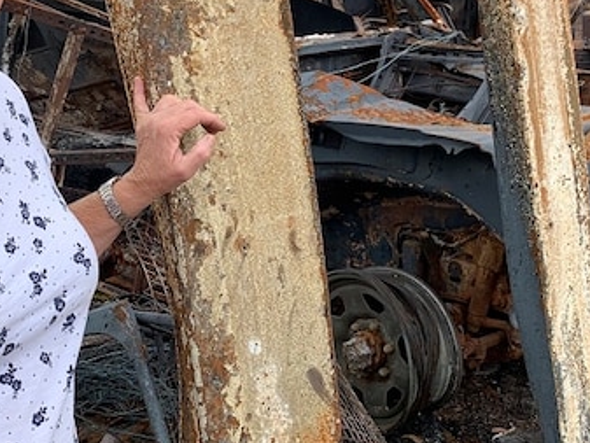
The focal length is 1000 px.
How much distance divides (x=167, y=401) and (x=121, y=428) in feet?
0.75

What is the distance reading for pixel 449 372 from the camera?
4.30 m

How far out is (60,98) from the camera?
4197mm

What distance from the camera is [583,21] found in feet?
22.9

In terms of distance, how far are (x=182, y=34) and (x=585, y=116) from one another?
122 inches

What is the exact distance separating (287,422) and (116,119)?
400 centimetres

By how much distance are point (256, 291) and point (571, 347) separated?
38.3 inches

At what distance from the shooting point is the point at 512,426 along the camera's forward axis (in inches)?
187

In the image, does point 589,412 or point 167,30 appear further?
point 589,412

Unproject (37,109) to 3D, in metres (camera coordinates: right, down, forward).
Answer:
(-1.33, -0.58, 5.04)

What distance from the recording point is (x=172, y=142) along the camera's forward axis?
1.50m

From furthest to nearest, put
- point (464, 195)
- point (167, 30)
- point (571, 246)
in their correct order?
point (464, 195), point (571, 246), point (167, 30)

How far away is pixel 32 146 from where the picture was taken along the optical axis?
1561mm

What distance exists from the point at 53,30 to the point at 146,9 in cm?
378

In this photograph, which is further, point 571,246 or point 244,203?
point 571,246

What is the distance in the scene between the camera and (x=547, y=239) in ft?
7.22

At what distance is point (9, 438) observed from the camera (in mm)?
1356

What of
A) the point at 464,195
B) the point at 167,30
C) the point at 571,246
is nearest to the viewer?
the point at 167,30

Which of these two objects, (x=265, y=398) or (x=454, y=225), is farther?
(x=454, y=225)

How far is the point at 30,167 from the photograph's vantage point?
150 centimetres

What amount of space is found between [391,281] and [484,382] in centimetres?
105

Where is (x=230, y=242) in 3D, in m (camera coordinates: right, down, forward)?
(-0.10, 0.03, 1.54)

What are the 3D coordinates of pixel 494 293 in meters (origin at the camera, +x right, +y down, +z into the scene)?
(0.89, 0.32, 4.63)
